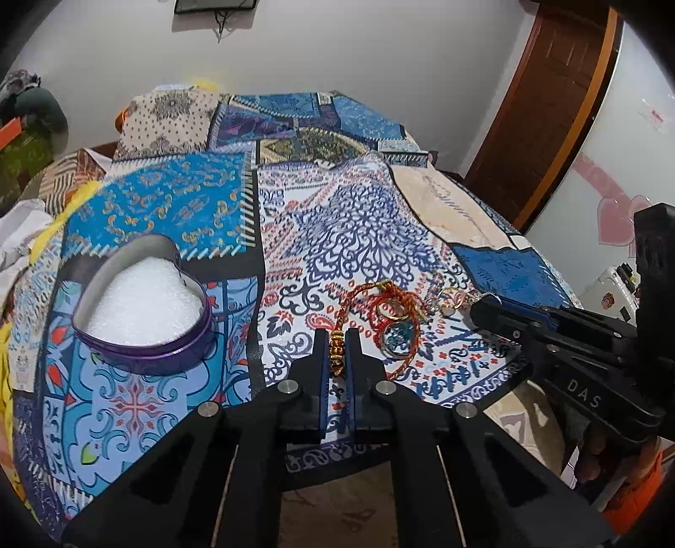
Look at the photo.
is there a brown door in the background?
Yes, there's a brown door at the back right.
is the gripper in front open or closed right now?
It's nearly closed, with just a small gap between the fingers.
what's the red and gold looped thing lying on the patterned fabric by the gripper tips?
beaded jewelry
Please report the distance between the lens and the purple heart-shaped tin at (185, 337). Answer in inches. Digits only.
4.8
